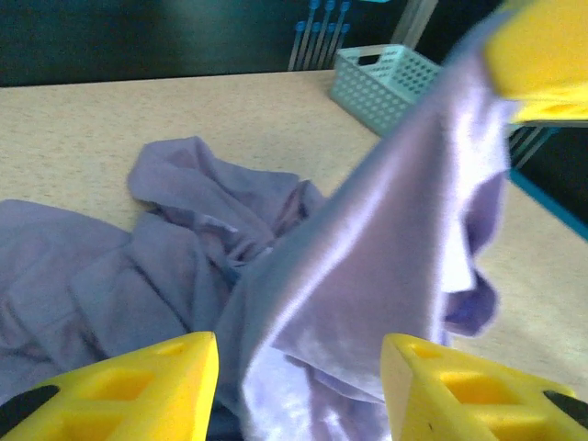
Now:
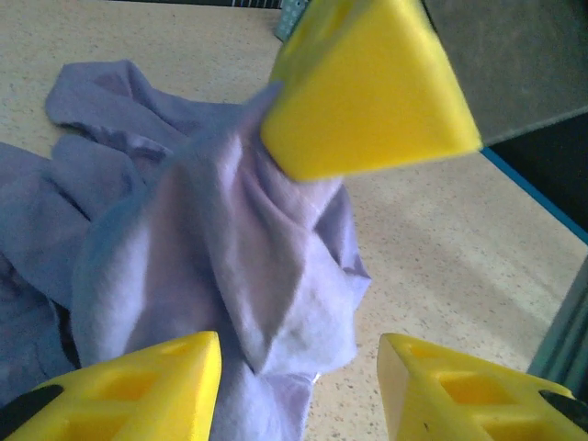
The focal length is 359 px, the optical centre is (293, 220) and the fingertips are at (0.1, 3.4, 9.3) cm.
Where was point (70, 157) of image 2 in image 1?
[146, 233]
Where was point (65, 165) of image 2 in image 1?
[142, 242]
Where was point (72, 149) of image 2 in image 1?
[148, 225]
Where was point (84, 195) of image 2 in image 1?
[157, 272]
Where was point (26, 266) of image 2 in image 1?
[108, 340]
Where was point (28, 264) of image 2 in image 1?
[110, 338]
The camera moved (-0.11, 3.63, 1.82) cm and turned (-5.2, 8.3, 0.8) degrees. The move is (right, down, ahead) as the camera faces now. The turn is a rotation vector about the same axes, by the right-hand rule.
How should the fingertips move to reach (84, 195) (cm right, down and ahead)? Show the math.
Match in image 1: (157, 272)
Lens distortion: small
Corrected for the turn = (157, 272) rotated by (5.2, -8.3, -0.8) degrees = (96, 244)
Parallax in y = 244 − 195 = 49 px
Pixels from centre = 244 − 220 = 24 px
Depth = (focal length × move down − pixels from centre × move ahead) / parallax = (359 × 3.63 − 24 × 1.82) / 49 = (1303.17 − 43.68) / 49 = 1259.49 / 49 = 25.7 cm
Right of the camera ≈ -15.2 cm
Down from the camera ≈ -1.8 cm
Offset = (right, down, depth) − fingertips = (-15.2, -1.8, 25.7) − (0.1, 3.4, 9.3) = (-15.3, -5.2, 16.4) cm
Would the fingertips close on that exact spot? no
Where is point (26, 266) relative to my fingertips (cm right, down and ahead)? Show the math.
Match in image 1: (108, 340)
Lens distortion: small
Corrected for the turn = (108, 340) rotated by (5.2, -8.3, -0.8) degrees = (44, 317)
Parallax in y = 317 − 266 = 51 px
Pixels from centre = 317 − 220 = 97 px
Depth = (focal length × move down − pixels from centre × move ahead) / parallax = (359 × 3.63 − 97 × 1.82) / 51 = (1303.17 − 176.54) / 51 = 1126.63 / 51 = 22.1 cm
Right of the camera ≈ -16.8 cm
Down from the camera ≈ 2.9 cm
Offset = (right, down, depth) − fingertips = (-16.8, 2.9, 22.1) − (0.1, 3.4, 9.3) = (-16.9, -0.5, 12.8) cm
Would the fingertips close on that exact spot? no
